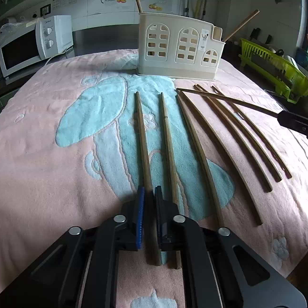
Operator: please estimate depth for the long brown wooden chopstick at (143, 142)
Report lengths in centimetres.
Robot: 17 centimetres
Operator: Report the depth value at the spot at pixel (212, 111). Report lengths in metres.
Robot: 0.22 metres
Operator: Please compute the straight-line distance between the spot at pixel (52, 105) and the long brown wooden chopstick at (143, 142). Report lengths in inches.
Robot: 7 inches
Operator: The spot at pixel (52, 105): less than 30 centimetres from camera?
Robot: yes
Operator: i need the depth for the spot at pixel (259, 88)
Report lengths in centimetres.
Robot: 36 centimetres
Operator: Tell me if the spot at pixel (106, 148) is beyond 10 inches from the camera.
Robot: no
